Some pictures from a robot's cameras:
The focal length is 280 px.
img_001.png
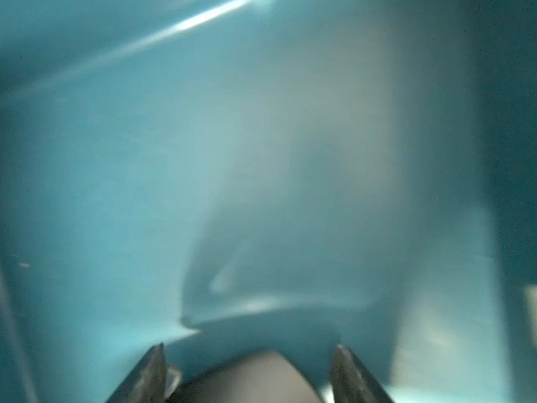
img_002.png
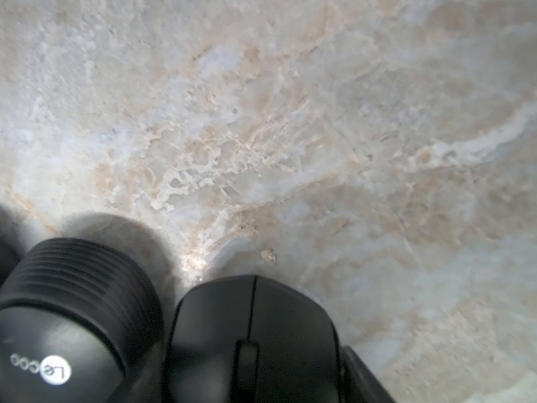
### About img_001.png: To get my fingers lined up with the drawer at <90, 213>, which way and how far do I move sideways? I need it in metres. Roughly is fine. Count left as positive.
0.07

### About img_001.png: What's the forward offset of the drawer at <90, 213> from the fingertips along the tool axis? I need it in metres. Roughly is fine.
0.04

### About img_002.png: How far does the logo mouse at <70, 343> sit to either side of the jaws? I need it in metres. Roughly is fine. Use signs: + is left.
0.06

